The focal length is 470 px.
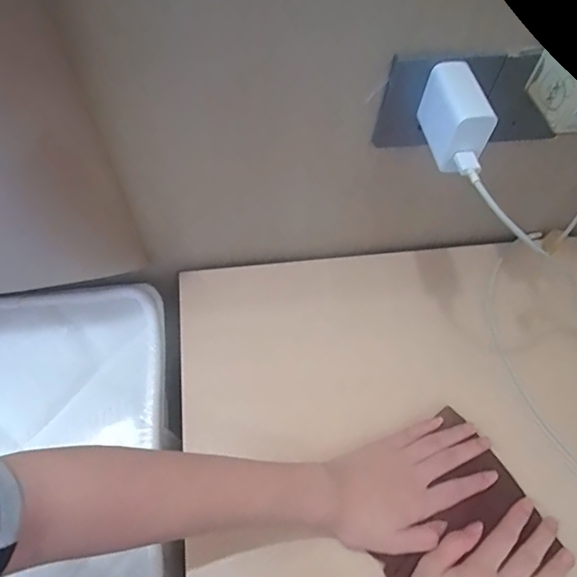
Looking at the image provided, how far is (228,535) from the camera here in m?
0.40

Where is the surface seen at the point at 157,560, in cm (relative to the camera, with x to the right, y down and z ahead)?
(-10.9, 22.7, 39.4)

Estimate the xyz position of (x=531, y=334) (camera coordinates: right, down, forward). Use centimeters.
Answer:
(25.9, 4.9, 50.4)

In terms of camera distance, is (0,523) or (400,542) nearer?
(0,523)

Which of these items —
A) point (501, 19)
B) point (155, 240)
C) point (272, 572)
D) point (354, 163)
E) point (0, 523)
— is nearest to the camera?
point (0, 523)

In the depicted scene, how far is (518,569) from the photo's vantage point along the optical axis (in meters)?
0.38

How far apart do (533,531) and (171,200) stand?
0.44 m

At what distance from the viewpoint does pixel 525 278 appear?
53.5 centimetres

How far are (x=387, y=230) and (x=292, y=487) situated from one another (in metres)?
0.29

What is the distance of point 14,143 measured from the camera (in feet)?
1.19

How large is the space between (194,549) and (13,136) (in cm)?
35.6

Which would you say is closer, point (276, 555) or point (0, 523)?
point (0, 523)

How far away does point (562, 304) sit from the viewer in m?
0.52

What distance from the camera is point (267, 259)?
0.53 m

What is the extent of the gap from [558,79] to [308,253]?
0.28 metres

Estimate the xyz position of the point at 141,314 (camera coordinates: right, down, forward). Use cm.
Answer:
(-15.7, 2.7, 50.4)

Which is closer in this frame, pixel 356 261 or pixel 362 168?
pixel 362 168

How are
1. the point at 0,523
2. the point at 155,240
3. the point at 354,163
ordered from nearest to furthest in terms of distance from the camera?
the point at 0,523, the point at 354,163, the point at 155,240

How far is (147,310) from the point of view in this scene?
50.7 cm

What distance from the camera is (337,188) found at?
475 millimetres

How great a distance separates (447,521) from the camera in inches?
15.65

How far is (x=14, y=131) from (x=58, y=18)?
0.10 meters

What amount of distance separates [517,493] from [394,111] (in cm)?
34.6
